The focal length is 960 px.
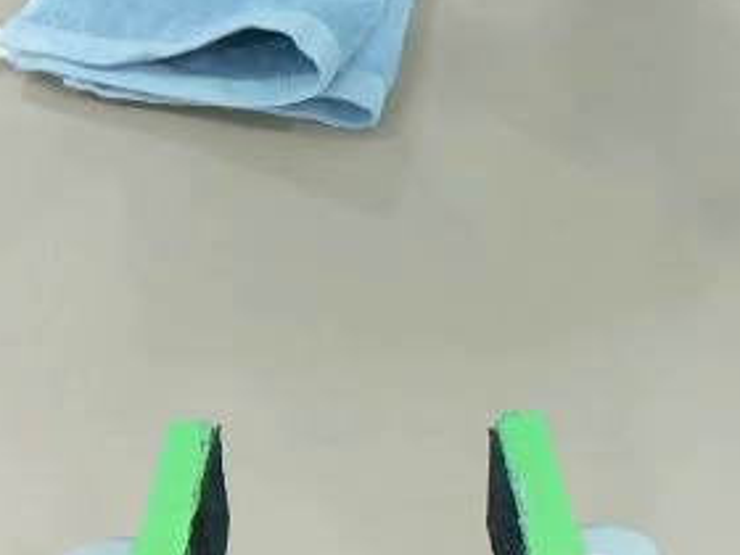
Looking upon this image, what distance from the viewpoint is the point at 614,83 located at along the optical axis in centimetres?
43.6

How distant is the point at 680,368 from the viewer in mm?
365

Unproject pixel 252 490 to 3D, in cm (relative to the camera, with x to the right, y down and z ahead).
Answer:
(-4.2, 7.7, 34.0)

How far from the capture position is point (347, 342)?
1.211ft

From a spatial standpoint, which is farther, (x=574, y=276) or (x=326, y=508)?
(x=574, y=276)

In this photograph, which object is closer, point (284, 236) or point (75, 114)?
point (284, 236)

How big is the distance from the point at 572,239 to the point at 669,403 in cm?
8.1

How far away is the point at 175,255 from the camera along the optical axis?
1.271ft

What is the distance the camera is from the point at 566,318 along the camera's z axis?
1.233ft

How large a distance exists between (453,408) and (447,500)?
0.036 meters

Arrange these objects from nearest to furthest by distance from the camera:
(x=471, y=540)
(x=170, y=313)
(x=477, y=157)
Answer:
(x=471, y=540), (x=170, y=313), (x=477, y=157)

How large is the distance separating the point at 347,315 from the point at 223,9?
17.4 cm

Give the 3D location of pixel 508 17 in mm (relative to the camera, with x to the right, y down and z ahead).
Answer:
(68, -127, 455)

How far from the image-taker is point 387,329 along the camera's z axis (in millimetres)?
373

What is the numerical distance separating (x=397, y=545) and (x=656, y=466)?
10.1cm

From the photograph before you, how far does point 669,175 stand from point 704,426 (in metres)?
0.118

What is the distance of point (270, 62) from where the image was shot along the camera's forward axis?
429 mm

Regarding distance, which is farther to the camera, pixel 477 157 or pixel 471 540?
pixel 477 157

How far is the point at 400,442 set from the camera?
35.0cm

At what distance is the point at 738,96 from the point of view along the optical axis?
1.422ft

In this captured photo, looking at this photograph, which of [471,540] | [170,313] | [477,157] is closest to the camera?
[471,540]

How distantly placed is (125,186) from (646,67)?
0.818ft

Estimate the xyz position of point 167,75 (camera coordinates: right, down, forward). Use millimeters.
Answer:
(-93, -93, 428)
